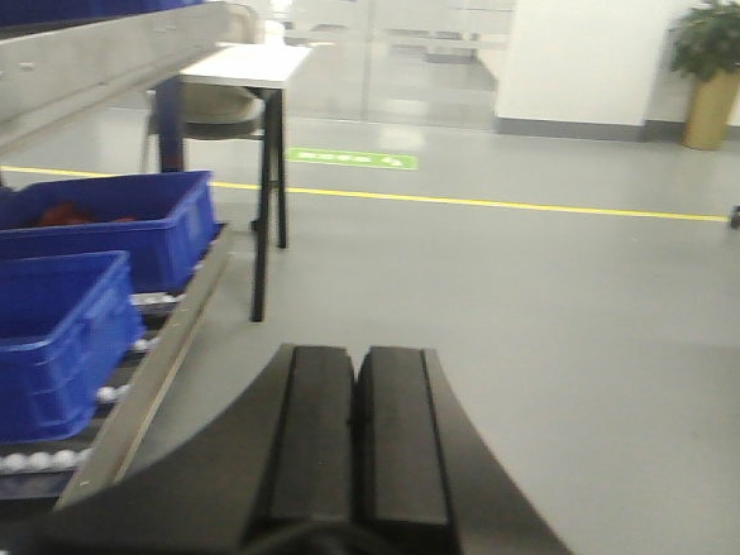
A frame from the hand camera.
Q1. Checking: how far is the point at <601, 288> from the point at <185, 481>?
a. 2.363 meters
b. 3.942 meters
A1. a

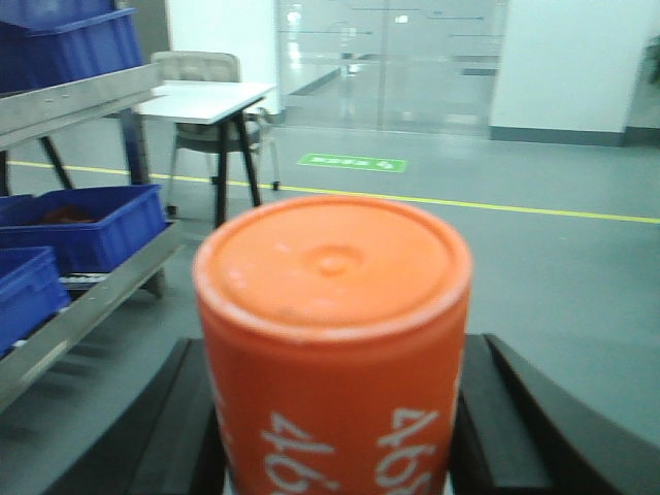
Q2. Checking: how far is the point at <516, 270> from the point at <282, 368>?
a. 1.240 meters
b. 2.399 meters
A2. b

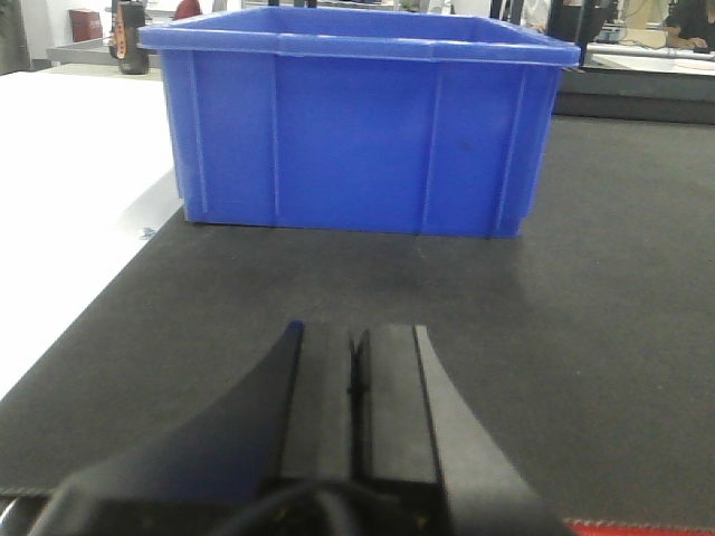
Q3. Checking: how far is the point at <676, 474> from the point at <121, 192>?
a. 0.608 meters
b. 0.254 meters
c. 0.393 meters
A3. a

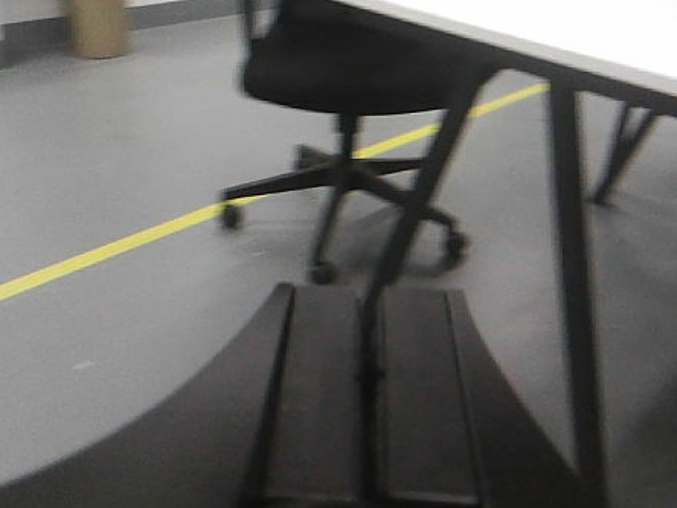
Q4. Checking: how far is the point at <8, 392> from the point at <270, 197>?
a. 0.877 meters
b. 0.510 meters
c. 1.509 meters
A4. a

